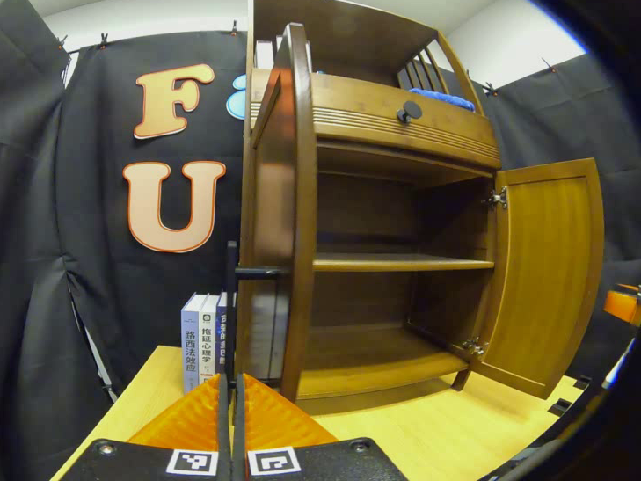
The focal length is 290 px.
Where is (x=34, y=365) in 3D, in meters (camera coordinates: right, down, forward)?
(-0.732, 0.414, 0.387)

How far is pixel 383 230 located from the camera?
2.736 feet

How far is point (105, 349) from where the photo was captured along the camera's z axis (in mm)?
712

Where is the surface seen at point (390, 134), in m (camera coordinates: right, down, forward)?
(0.137, -0.209, 0.463)

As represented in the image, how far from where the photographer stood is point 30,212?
44.8 centimetres

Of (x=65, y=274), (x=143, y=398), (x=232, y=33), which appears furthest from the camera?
(x=232, y=33)

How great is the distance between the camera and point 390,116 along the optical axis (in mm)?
467

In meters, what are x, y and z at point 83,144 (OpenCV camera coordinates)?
(-0.734, -0.371, 0.618)

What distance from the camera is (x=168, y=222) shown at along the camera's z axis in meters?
0.76

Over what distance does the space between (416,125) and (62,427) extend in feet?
4.27

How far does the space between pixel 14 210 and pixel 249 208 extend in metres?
0.65

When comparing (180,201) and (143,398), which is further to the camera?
(180,201)

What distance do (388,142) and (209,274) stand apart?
0.67m

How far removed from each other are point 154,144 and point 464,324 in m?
1.06

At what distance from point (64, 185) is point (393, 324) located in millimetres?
1209

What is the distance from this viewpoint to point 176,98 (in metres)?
0.72

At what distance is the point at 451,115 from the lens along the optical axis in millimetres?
511

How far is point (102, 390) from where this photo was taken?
65.4cm

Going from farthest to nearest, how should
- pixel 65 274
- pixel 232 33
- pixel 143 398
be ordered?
pixel 232 33 → pixel 65 274 → pixel 143 398

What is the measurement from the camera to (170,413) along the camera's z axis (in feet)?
0.27

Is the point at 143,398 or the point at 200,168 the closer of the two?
the point at 143,398

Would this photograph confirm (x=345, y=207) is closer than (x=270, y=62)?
No

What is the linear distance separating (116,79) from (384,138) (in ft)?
3.07
